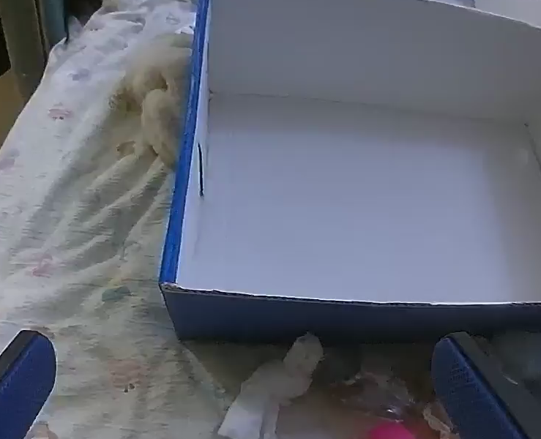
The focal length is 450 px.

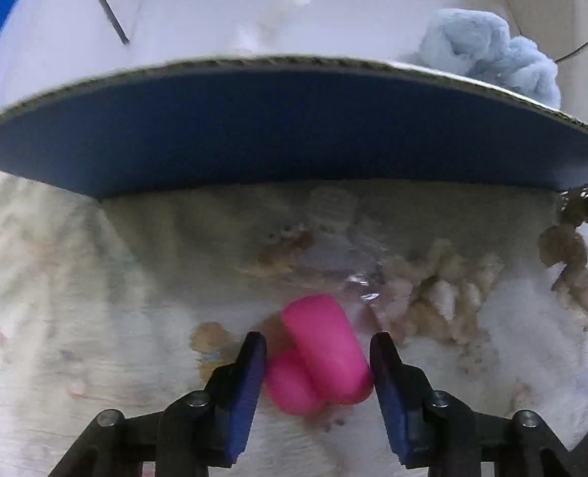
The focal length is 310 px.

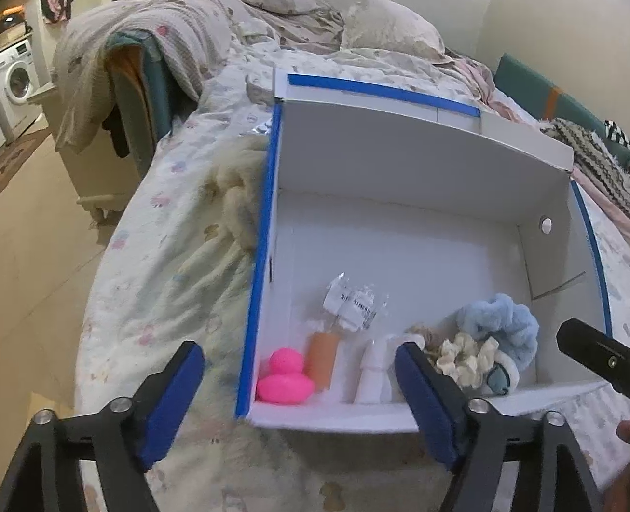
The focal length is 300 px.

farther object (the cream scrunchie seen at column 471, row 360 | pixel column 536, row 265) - Pixel column 536, row 265.
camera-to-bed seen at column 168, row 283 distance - 11 inches.
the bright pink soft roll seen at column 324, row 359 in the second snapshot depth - 4 inches.
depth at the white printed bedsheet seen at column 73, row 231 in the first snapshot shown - 13 inches.
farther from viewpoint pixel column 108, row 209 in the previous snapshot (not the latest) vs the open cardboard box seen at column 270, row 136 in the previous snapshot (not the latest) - Pixel column 108, row 209 in the previous snapshot (not the latest).
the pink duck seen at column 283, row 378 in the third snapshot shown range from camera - 8 inches.
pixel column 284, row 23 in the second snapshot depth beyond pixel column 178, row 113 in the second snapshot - 4 inches.
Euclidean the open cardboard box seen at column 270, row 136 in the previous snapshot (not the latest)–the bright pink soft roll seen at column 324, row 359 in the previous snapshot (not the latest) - 3 inches.
